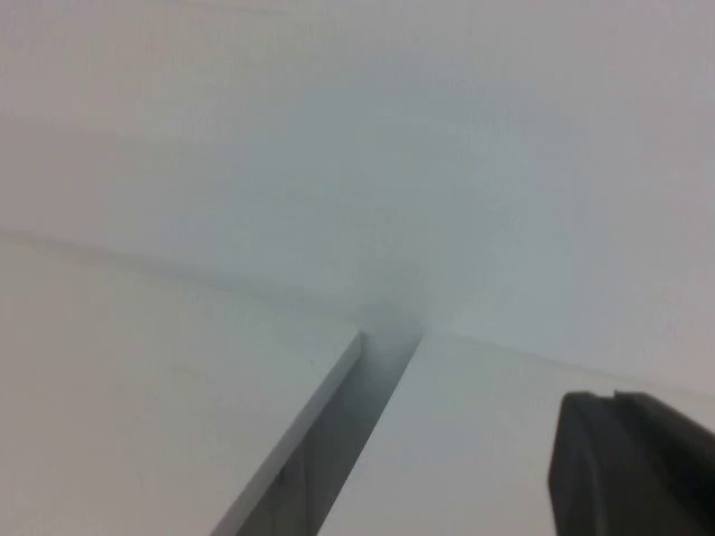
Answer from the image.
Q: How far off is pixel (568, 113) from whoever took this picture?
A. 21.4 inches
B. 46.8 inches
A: A
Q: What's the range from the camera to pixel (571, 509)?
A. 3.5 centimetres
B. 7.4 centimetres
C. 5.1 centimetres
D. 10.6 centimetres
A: D
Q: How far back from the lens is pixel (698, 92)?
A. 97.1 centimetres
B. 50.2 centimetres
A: B
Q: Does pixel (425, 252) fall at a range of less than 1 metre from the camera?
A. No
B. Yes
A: B
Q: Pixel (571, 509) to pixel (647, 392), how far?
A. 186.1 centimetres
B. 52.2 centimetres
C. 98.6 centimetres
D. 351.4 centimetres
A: B
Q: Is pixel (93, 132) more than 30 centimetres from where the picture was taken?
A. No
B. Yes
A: B
